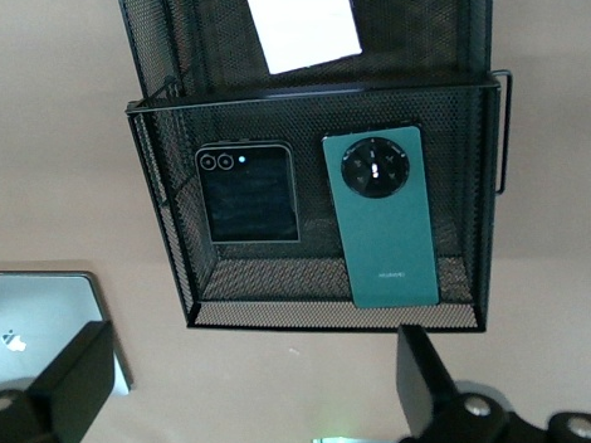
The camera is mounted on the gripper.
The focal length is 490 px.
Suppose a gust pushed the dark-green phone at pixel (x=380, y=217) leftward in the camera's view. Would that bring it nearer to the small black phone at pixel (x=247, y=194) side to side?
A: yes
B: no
A
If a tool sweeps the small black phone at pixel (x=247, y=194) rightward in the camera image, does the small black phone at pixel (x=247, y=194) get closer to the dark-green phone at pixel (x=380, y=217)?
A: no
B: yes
B
